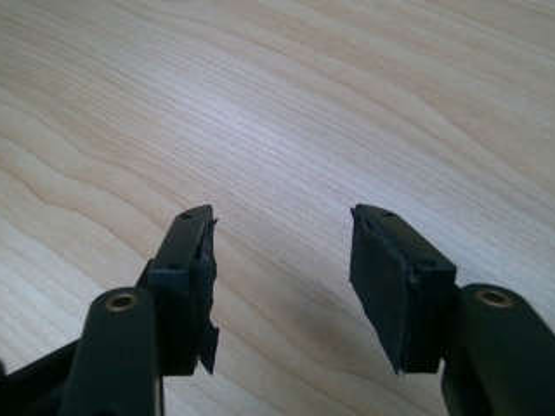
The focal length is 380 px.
The point at column 92, row 196 and the point at column 233, row 380: distance, in cm? Round it.
10 cm

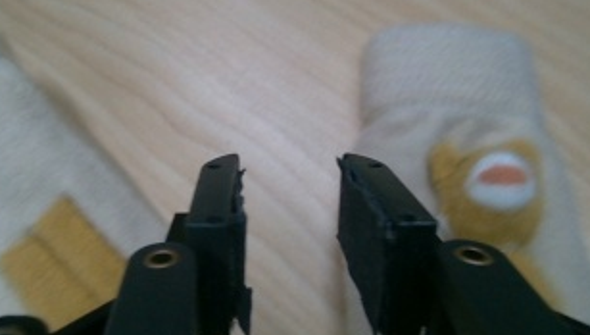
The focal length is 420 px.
The point at column 264, row 237 and the point at column 571, row 106: distance, in cm? Round it.
16 cm

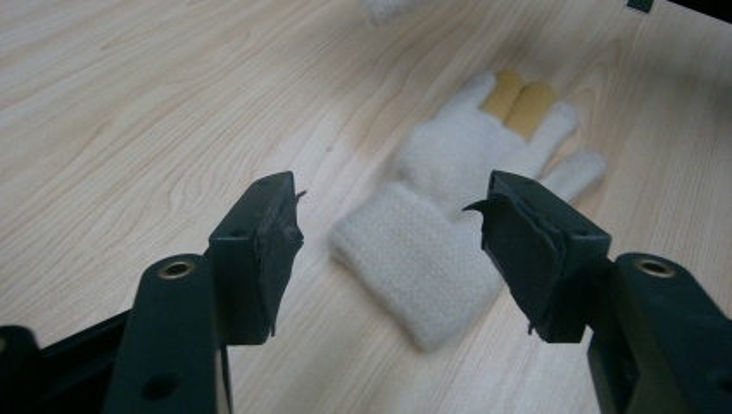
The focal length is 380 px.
The point at column 511, row 135 and the point at column 705, row 173: distance, in cm? Round it.
14 cm

